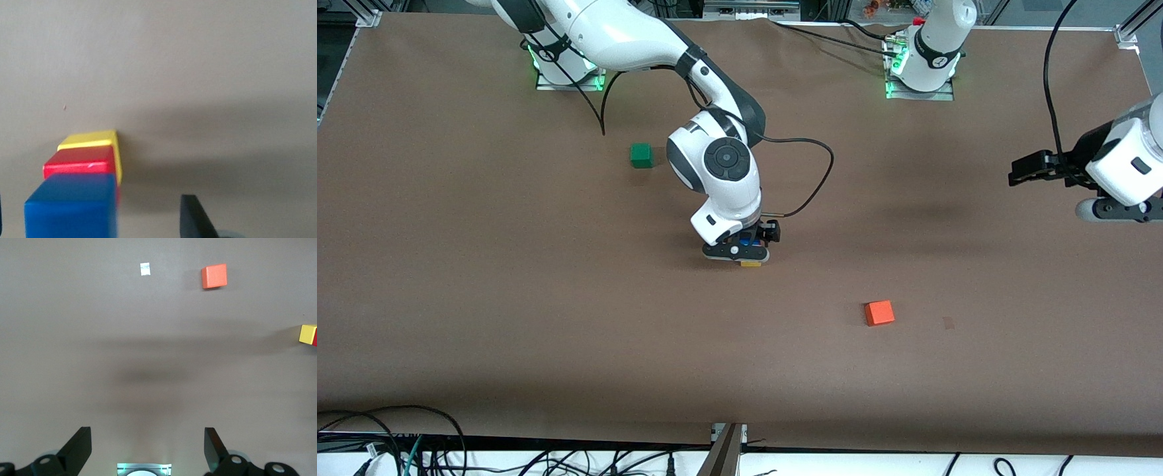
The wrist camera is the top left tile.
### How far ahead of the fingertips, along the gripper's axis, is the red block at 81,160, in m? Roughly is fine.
about 0.06 m

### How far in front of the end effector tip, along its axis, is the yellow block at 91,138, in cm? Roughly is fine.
about 12 cm

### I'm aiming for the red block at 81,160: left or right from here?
left

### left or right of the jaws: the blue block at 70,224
left

